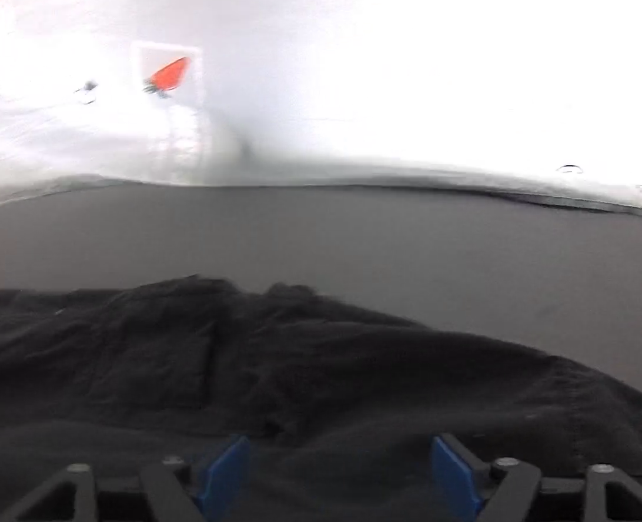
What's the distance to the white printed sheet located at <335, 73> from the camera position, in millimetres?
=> I'd estimate 423 millimetres.
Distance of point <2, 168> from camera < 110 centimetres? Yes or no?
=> yes
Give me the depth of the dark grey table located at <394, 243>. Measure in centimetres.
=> It's roughly 44.0 centimetres from the lens.
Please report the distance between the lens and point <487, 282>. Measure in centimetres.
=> About 39.3 centimetres.
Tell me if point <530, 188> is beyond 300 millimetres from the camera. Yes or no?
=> yes
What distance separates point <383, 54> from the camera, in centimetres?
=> Depth: 40.0 centimetres.
